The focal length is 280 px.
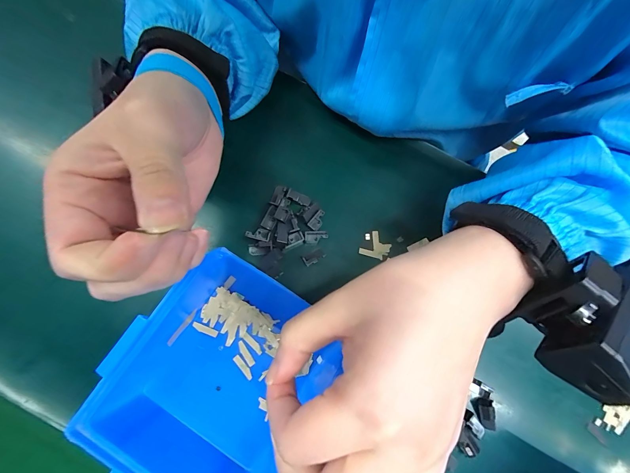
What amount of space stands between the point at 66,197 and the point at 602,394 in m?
0.241

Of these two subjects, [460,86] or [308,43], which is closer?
[460,86]

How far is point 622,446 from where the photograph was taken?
234mm

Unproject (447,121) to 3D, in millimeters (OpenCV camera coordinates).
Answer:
(111, -96, 233)

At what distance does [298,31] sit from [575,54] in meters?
0.188

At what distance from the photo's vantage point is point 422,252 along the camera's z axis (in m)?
0.141

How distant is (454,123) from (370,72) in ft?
0.273

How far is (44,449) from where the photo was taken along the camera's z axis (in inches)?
16.84

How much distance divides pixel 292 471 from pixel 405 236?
197 millimetres

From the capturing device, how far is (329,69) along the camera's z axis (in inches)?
9.21

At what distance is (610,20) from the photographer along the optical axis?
0.144 m

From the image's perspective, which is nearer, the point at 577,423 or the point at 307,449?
the point at 307,449

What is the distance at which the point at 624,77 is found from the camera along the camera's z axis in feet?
0.535

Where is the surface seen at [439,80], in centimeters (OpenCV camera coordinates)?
(8.9, -11.2, 20.0)

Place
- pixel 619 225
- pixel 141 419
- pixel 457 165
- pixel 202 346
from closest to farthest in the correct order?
pixel 619 225 → pixel 141 419 → pixel 202 346 → pixel 457 165

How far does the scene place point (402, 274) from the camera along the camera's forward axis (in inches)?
5.25

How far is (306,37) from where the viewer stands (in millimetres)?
225

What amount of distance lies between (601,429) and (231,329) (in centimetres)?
32.7

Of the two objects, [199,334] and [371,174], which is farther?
[371,174]

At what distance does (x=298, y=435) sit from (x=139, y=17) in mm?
270

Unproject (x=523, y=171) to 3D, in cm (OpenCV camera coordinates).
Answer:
(12.3, -3.8, 16.4)

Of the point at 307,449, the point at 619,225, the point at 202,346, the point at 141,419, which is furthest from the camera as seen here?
the point at 202,346

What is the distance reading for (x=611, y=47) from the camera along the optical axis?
0.153 metres
